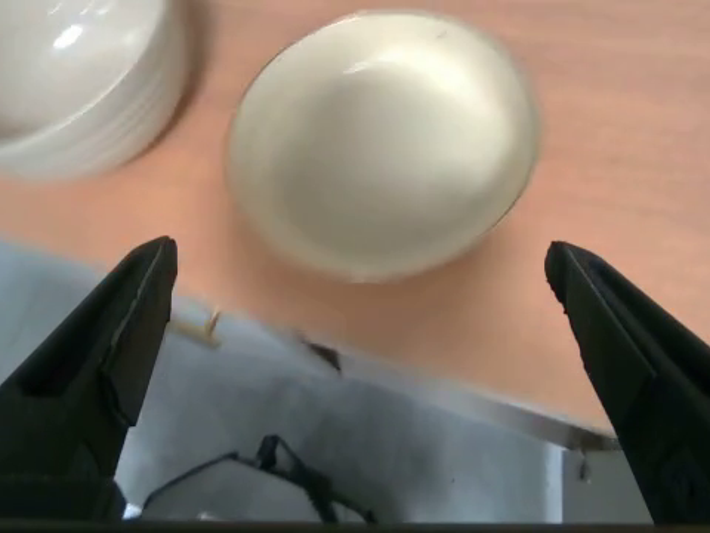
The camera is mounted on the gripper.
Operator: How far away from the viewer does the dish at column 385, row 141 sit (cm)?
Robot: About 25.3 cm from the camera.
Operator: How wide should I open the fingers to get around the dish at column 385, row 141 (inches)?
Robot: The dish at column 385, row 141: about 5.9 in.
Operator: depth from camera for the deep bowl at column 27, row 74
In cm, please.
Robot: 26.8 cm, roughly.
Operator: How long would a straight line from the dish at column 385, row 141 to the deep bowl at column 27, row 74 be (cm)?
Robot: It's about 20.1 cm.
